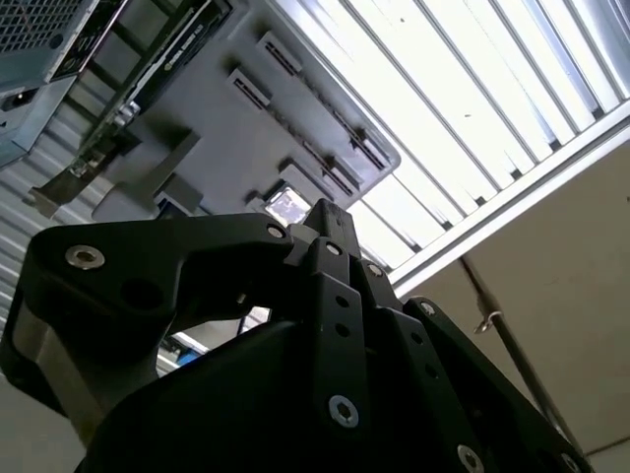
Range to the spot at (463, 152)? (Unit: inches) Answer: 14.0 inches.
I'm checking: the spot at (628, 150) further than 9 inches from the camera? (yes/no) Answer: Yes.
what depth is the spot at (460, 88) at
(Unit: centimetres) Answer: 32.6 centimetres.
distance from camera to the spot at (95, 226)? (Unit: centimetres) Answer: 8.2 centimetres.
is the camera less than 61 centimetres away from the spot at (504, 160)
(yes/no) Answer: Yes.
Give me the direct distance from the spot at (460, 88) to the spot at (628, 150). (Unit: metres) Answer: 0.267 metres.
